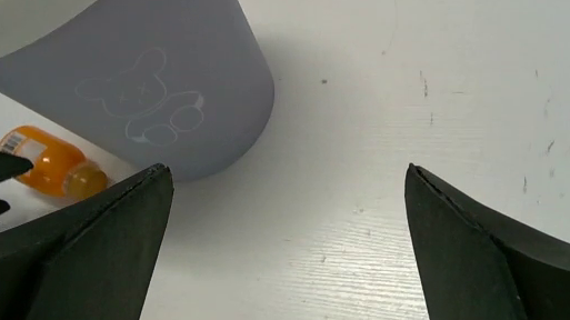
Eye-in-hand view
| the orange bottle lateral offset from jaws (centimeters; count right as positive) | -26.2 |
| the orange bottle forward distance from tips along the tool axis (centimeters) | 17.7 |
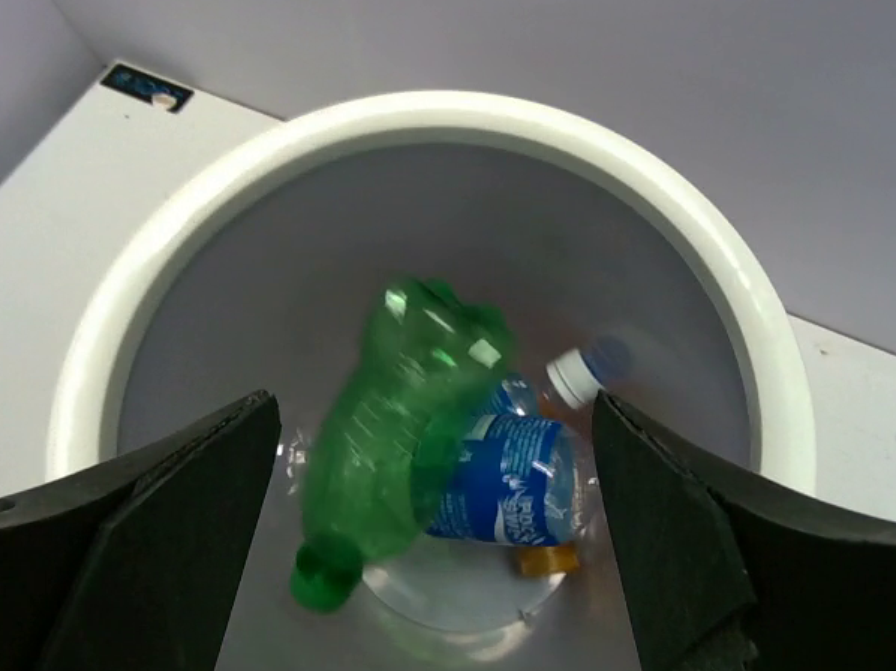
| the green bottle lateral offset from jaws (centimeters; count right as positive) | -2.6 |
| the bin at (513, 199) forward distance from tips along the tool axis (centimeters) | 13.7 |
